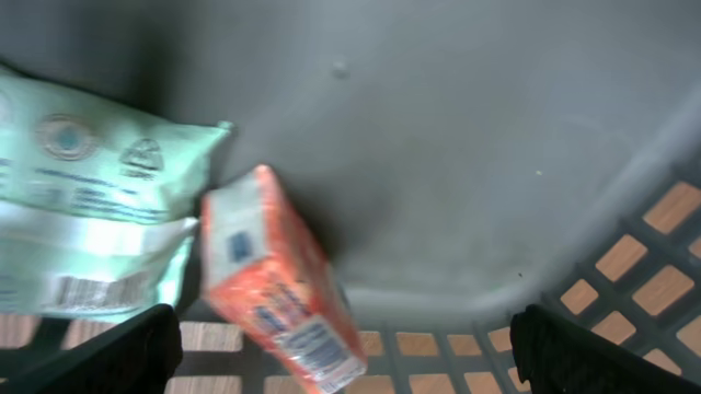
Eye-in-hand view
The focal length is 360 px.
To keep the pale green packet located at [101, 162] in the shot while discarding one half, left or right, which half goes? Answer: right
Suppose a grasp at the current spot misses the pale green packet located at [101, 162]. Seen from the camera, which side of the pale green packet located at [101, 162] did the empty grasp land on, left or right? Answer: right
